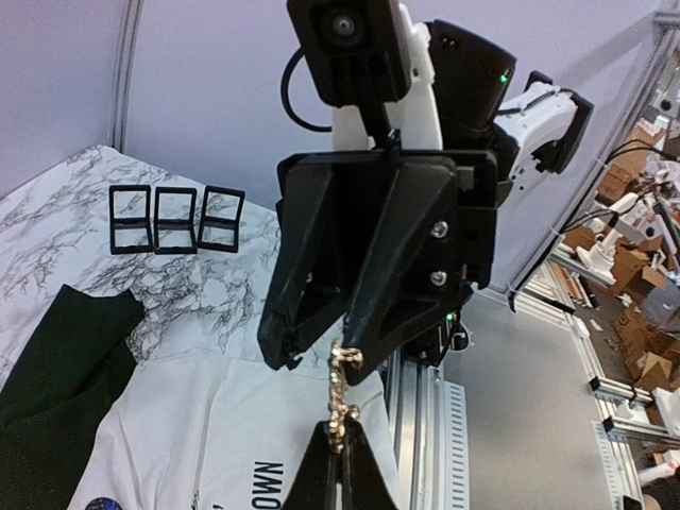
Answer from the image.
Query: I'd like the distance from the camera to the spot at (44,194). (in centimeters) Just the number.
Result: 50.9
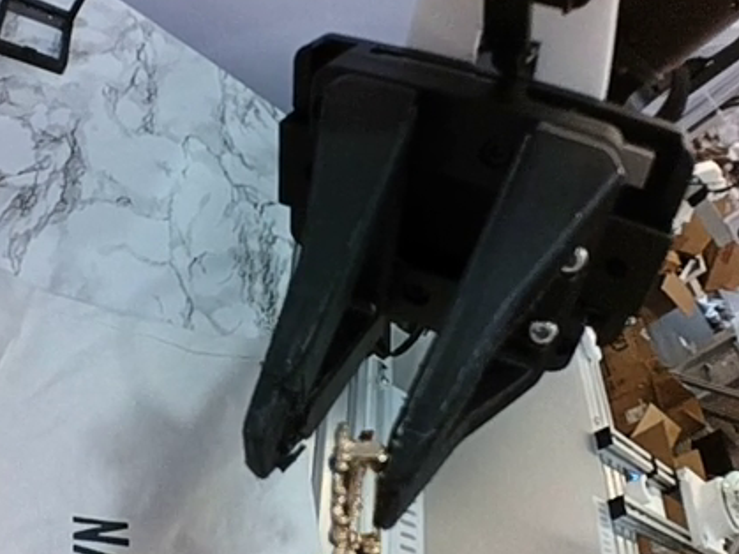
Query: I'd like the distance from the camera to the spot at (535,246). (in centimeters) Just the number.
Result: 10.1
